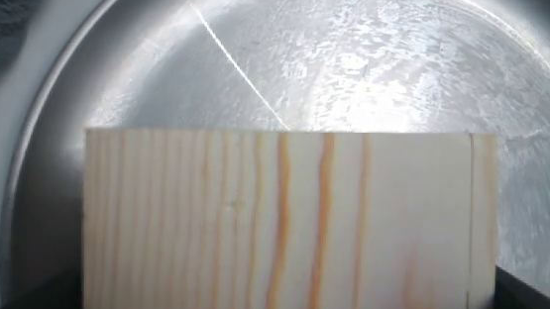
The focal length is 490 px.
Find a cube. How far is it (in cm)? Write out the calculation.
Location: (281, 286)
Opposite edges: (83, 280), (494, 280)
Size in pixels = 494 − 83 = 411 px
Actual size ≈ 7.4 cm
Depth = focal length × actual size ÷ size in pixels = 490 × 7.4 ÷ 411 = 8.8 cm
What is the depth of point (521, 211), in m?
0.203
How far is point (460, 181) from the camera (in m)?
0.088
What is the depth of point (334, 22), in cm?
19.8
